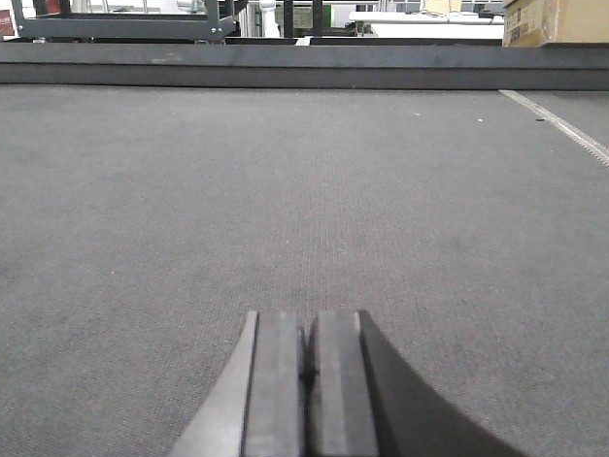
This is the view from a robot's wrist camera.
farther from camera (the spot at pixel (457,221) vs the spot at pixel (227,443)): the spot at pixel (457,221)
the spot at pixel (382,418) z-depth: 8cm
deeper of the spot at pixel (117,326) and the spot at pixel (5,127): the spot at pixel (5,127)
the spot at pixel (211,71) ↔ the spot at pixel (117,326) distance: 70cm
